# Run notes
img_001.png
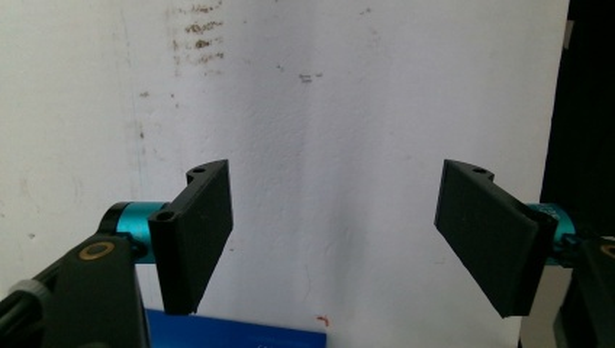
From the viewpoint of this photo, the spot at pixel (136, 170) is 0.252 m away.
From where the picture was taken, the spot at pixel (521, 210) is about 0.074 m away.
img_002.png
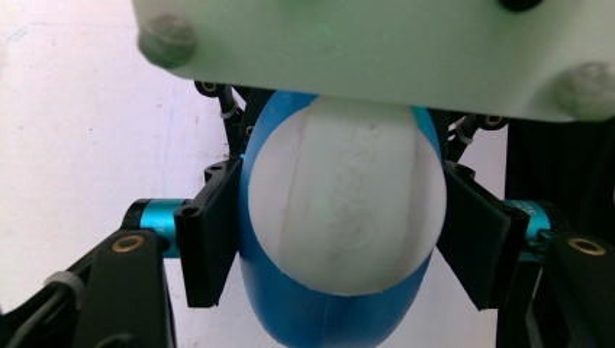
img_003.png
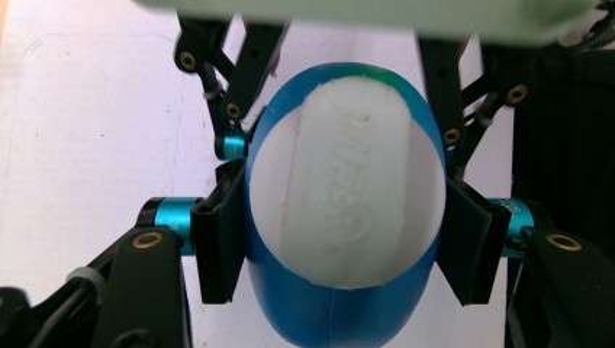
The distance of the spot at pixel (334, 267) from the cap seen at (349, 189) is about 0.018 m.
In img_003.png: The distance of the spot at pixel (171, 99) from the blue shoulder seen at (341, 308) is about 0.278 m.
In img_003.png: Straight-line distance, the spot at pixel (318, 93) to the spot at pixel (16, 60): 0.401 m.
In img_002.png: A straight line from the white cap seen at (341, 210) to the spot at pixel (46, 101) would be 0.355 m long.
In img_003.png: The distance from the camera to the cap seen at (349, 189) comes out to 0.068 m.
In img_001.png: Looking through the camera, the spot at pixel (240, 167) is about 0.239 m away.
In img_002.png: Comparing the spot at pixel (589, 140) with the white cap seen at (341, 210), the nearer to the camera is the white cap seen at (341, 210).
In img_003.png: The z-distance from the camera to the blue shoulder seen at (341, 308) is 0.081 m.
